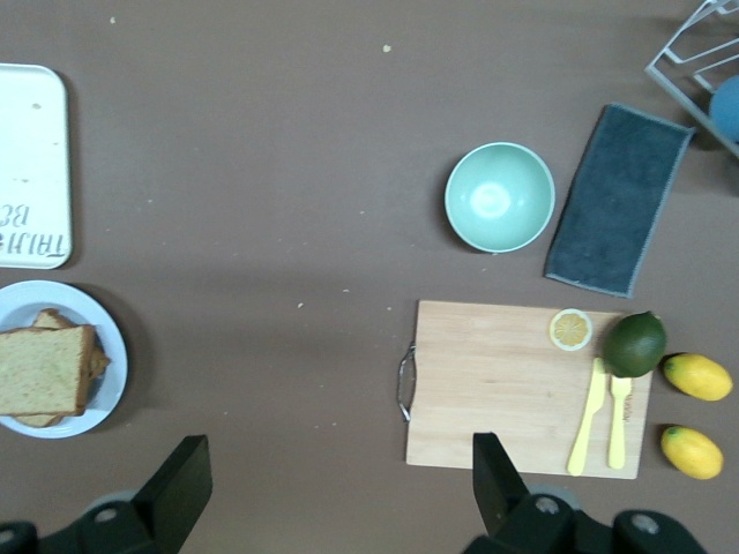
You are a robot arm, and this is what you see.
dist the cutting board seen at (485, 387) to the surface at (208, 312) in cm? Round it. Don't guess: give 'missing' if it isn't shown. 40 cm
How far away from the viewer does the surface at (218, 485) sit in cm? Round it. 65 cm
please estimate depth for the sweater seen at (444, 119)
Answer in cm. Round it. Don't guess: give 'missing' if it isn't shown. missing
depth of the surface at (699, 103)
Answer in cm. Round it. 58 cm
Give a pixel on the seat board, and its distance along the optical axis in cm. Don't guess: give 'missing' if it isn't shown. missing
